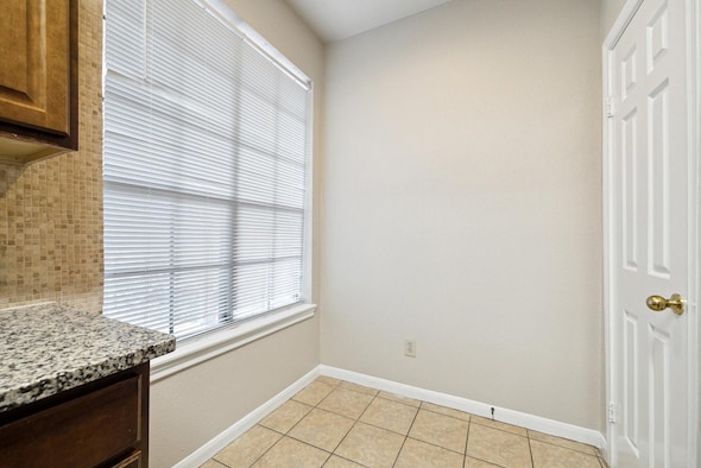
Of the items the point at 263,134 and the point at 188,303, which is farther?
the point at 263,134

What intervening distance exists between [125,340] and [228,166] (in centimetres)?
126

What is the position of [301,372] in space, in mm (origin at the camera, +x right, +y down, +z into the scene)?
(-377, 1063, 2289)

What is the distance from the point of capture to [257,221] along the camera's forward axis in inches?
78.6

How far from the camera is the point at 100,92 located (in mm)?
1150

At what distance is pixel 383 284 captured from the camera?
7.47ft

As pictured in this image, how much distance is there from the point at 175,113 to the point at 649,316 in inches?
89.2

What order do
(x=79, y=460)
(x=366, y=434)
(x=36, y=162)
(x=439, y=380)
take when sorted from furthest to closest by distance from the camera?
1. (x=439, y=380)
2. (x=366, y=434)
3. (x=36, y=162)
4. (x=79, y=460)

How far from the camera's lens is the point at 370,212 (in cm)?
233

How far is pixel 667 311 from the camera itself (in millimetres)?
1043

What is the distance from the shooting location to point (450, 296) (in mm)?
2053

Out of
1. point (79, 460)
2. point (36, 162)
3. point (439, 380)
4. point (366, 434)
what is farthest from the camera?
point (439, 380)

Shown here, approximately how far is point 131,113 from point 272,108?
3.20 ft

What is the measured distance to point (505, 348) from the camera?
1.89 m

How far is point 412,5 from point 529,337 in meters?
2.35

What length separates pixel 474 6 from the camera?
1986 mm

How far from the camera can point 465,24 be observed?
2.02 meters

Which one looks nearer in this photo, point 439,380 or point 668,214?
point 668,214

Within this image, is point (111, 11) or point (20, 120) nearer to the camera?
point (20, 120)

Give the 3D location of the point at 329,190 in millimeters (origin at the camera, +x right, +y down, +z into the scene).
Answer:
(-173, -364, 2505)

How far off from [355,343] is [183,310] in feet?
4.35

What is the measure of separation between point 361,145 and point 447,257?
3.55 feet

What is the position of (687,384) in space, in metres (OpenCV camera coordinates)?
(1.05, 0.47, 0.92)
